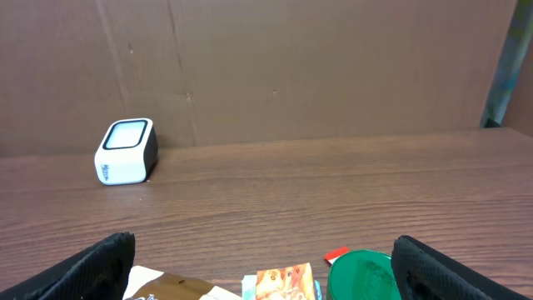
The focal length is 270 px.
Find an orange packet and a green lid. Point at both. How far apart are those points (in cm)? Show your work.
Orange packet: at (286, 283), depth ≈ 23.0 cm
Green lid: at (361, 277), depth ≈ 19.5 cm
Gap in the image plane ≈ 5.7 cm
Depth gap = 23.0 − 19.5 = 3.5 cm
Straight-line distance = √(gap in the image plane² + depth gap²) = √(5.7² + 3.5²) = 6.7 cm
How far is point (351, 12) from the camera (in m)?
0.525
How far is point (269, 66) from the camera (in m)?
0.569
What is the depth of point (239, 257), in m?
0.325
